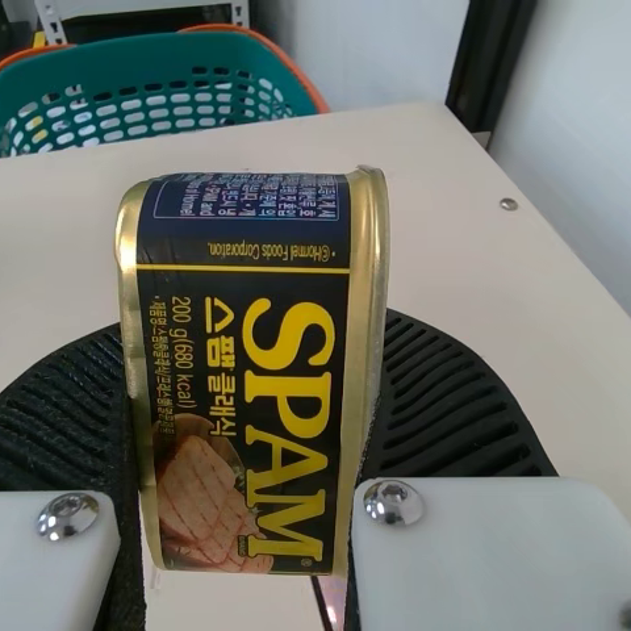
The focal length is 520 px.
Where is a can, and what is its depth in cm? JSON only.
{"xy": [255, 272], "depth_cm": 8.5}
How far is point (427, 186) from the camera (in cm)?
44.0
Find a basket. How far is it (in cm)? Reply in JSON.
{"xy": [57, 97], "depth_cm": 61.8}
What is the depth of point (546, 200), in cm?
47.2
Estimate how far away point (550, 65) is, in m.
0.441
